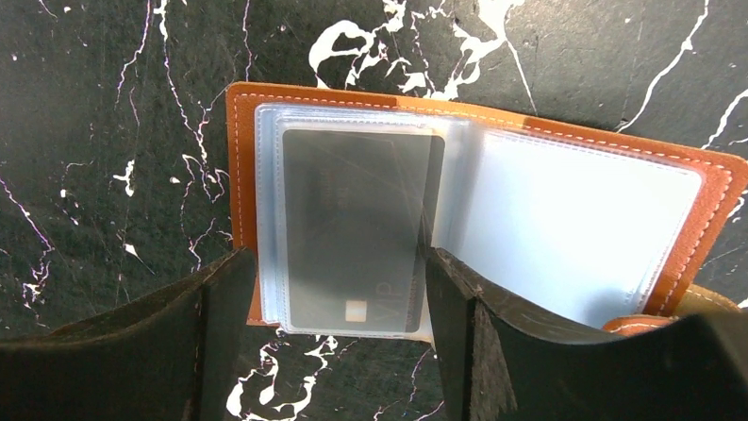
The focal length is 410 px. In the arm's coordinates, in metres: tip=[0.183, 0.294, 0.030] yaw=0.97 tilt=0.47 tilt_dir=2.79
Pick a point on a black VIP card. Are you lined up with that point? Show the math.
Black VIP card: pixel (361, 176)
Going straight down, the gripper lands at: (339, 247)
Offset right in the picture ~ 0.008 m
Offset up in the picture ~ 0.029 m
Picture right, in the arm's axes = (cos(yaw), sin(yaw)) = (cos(0.97), sin(0.97)) = (0.565, 0.825)
Picture up, in the arm's axes = (-sin(yaw), cos(yaw)) = (-0.825, 0.565)
Move = offset right * picture right + offset up * picture up = 0.008 * (0.565, 0.825) + 0.029 * (-0.825, 0.565) = (-0.019, 0.023) m
Goal = tip + move = (0.183, 0.294) + (-0.019, 0.023) = (0.164, 0.317) m
Length of the move = sqrt((-0.019)**2 + 0.023**2) = 0.030 m
Lined up (within 0.02 m)? 0.030 >= 0.02, so no
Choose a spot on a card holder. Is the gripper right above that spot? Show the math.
Card holder: pixel (578, 210)
Going straight down, the gripper lands at: (339, 247)
Offset right in the picture ~ 0.077 m
Offset up in the picture ~ 0.026 m
Picture right, in the arm's axes = (cos(yaw), sin(yaw)) = (cos(0.97), sin(0.97)) = (0.565, 0.825)
Picture up, in the arm's axes = (-sin(yaw), cos(yaw)) = (-0.825, 0.565)
Move = offset right * picture right + offset up * picture up = 0.077 * (0.565, 0.825) + 0.026 * (-0.825, 0.565) = (0.022, 0.078) m
Goal = tip + move = (0.183, 0.294) + (0.022, 0.078) = (0.205, 0.372) m
Length of the move = sqrt(0.022**2 + 0.078**2) = 0.081 m
Lined up (within 0.02 m)? 0.081 >= 0.02, so no
